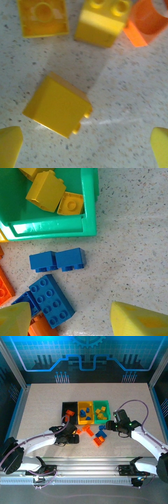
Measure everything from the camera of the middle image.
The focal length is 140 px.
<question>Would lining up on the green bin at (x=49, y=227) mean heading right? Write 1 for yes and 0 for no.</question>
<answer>0</answer>
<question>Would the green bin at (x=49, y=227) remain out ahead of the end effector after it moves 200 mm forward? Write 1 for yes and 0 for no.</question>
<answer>0</answer>
